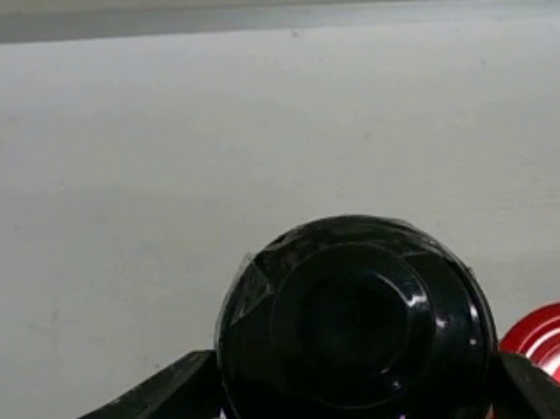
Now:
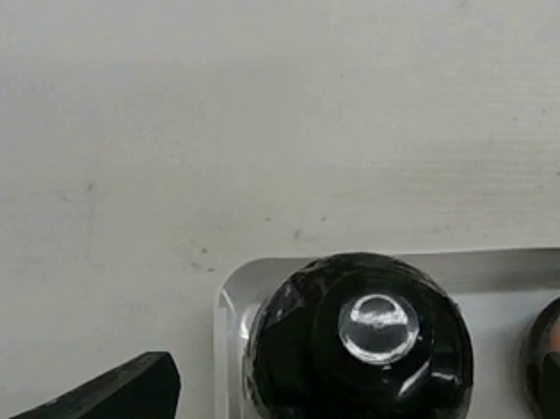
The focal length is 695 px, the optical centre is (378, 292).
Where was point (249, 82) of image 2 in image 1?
[189, 216]
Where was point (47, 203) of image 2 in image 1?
[17, 333]
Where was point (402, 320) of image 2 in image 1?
moved
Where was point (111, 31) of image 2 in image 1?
[66, 176]
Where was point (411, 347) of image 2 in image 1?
moved
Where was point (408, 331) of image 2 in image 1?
moved
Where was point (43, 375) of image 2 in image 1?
out of view
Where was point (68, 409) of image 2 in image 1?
on the gripper
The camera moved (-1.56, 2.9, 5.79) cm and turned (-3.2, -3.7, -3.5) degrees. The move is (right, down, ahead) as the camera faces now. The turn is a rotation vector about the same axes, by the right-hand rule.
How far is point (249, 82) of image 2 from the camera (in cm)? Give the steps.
In image 1: (189, 216)
Lens distortion: small
Corrected for the turn = (189, 216) rotated by (3.2, 3.7, 3.5) degrees = (241, 168)
Parallax in y = 168 - 82 = 86 px
Pixels from centre = 168 - 292 = -124 px
Depth = (focal length * move down - pixels from centre * move ahead) / parallax = (695 * 2.9 - (-124) * 5.79) / 86 = (2015.5 - (-717.96)) / 86 = 2733.46 / 86 = 31.8 cm
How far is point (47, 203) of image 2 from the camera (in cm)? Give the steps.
In image 1: (17, 333)
Lens distortion: small
Corrected for the turn = (17, 333) rotated by (3.2, 3.7, 3.5) degrees = (72, 273)
Parallax in y = 273 - 203 = 70 px
Pixels from centre = 273 - 292 = -19 px
Depth = (focal length * move down - pixels from centre * move ahead) / parallax = (695 * 2.9 - (-19) * 5.79) / 70 = (2015.5 - (-110.01)) / 70 = 2125.51 / 70 = 30.4 cm
